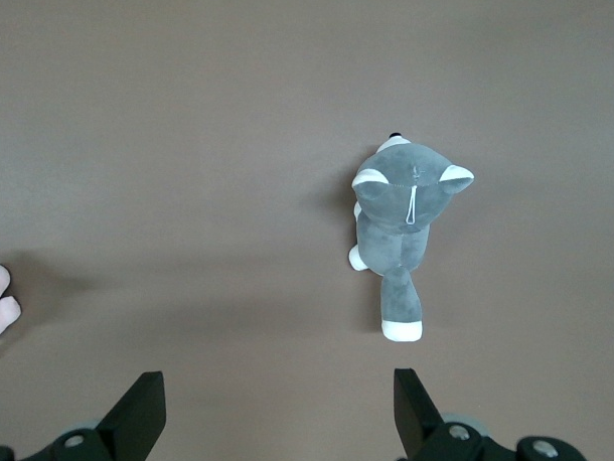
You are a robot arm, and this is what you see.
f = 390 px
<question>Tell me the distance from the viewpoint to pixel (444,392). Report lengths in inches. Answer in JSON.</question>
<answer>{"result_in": 24.6}</answer>
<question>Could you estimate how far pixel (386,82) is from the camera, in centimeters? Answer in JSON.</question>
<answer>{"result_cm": 58.8}</answer>
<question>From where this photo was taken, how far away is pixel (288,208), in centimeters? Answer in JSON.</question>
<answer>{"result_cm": 59.9}</answer>
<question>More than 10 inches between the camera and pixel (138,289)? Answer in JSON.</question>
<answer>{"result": true}</answer>
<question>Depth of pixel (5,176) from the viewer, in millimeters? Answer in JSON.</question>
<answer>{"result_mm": 585}</answer>
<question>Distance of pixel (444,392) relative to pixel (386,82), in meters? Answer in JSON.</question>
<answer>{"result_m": 0.498}</answer>
